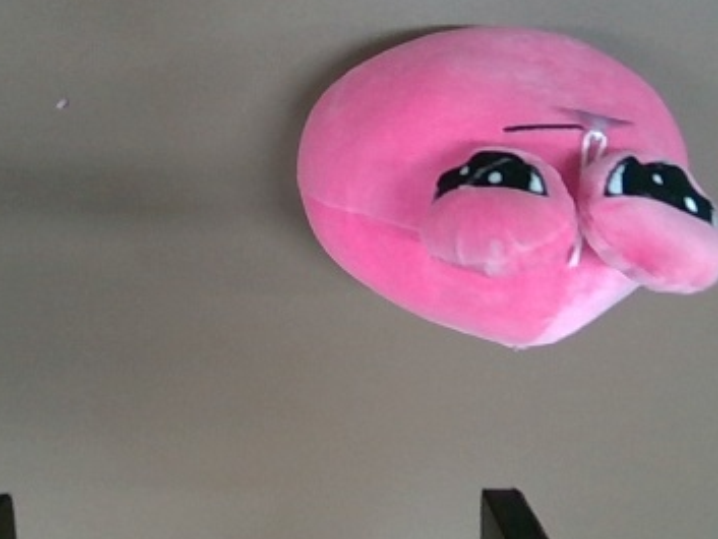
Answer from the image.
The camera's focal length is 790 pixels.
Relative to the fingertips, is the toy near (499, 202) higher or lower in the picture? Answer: Higher.
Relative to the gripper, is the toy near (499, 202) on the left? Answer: nope
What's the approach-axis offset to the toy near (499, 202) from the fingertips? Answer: 11.9 cm forward.
